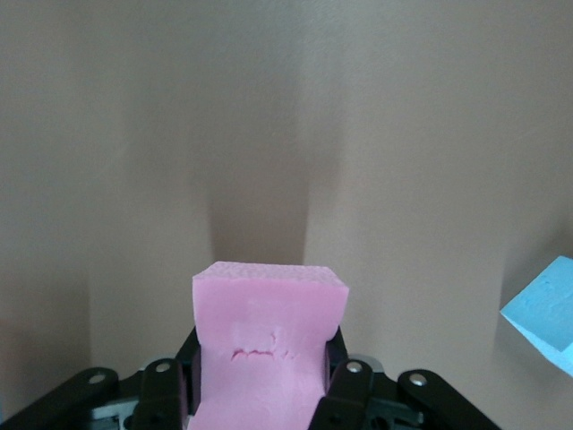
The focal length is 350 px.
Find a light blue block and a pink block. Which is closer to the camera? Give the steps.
Light blue block: at (540, 311), depth ≈ 23.6 cm
Pink block: at (267, 318), depth ≈ 13.3 cm
Comparison: 13.3 < 23.6
Answer: pink block
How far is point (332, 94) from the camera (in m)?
0.234
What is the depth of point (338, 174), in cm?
24.3
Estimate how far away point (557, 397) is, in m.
0.273
